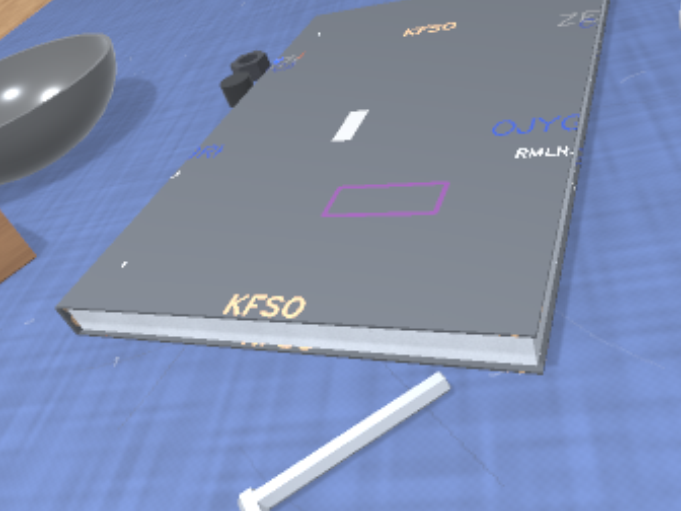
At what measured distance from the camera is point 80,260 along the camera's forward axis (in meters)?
0.271

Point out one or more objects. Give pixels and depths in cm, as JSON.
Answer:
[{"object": "book", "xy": [377, 189], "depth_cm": 21.5}, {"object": "cap", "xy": [236, 88], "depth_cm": 33.8}, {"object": "hex key", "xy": [321, 465], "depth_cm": 15.1}]

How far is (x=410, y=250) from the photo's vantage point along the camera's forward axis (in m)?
0.185

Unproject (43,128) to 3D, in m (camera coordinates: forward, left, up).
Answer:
(0.324, 0.147, 0.063)

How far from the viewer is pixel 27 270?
0.915 feet

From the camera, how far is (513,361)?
159 millimetres

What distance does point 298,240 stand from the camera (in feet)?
0.677

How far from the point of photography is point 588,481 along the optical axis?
0.432ft

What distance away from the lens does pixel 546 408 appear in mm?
148

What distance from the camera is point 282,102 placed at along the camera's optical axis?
0.968 feet

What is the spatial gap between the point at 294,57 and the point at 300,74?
25mm

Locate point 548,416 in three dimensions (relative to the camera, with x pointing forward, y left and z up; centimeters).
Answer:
(14.6, -4.8, -3.7)
